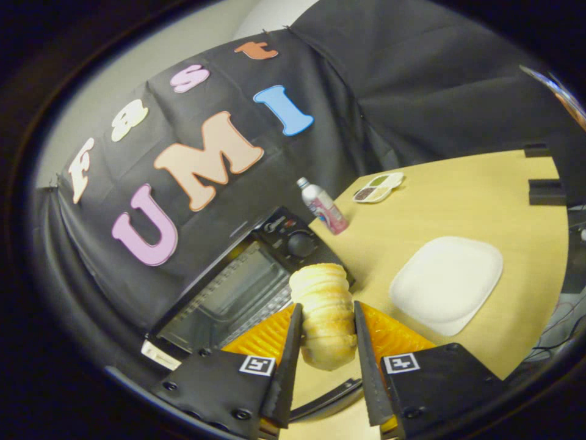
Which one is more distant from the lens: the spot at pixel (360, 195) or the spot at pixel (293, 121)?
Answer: My answer is the spot at pixel (293, 121).
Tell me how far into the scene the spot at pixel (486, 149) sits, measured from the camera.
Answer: I'd say 486 millimetres.
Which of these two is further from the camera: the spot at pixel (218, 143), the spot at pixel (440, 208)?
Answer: The spot at pixel (218, 143) is the farther one.
